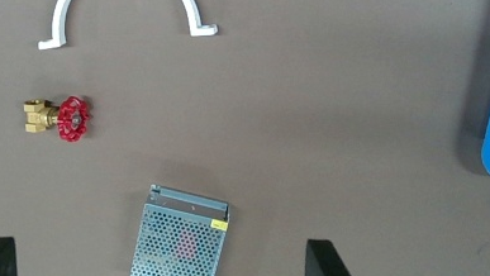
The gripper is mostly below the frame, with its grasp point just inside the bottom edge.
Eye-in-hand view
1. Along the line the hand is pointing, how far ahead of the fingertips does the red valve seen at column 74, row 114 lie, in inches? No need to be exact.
15
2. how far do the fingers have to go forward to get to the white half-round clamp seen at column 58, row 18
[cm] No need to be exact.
38
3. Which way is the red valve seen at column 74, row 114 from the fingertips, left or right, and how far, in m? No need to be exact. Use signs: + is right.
-0.12
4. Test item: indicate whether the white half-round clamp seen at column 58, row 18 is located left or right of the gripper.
left
